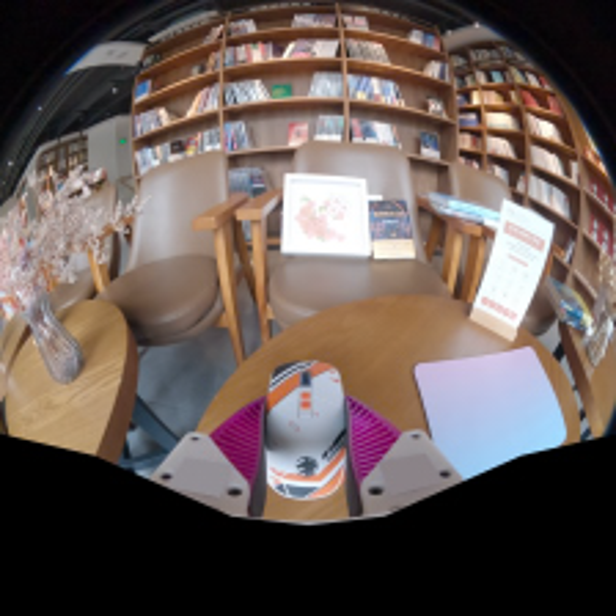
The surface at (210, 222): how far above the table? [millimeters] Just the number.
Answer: 86
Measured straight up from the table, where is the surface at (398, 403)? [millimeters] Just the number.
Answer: 0
